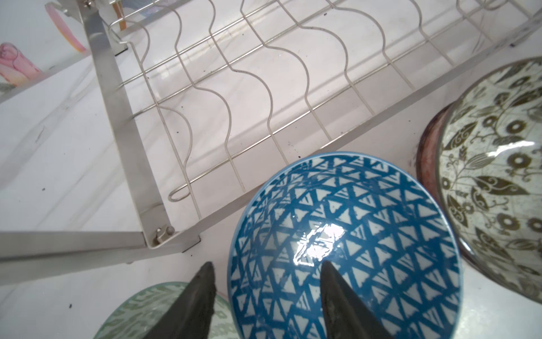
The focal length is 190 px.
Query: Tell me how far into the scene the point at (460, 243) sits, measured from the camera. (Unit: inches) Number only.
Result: 3.8
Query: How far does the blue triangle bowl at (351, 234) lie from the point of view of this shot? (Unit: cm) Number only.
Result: 13.4
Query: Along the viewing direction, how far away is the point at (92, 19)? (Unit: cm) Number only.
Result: 20.0
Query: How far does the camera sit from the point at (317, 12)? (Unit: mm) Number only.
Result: 221
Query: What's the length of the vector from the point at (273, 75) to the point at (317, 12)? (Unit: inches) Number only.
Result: 3.6
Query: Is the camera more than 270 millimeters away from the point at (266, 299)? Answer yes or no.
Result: No
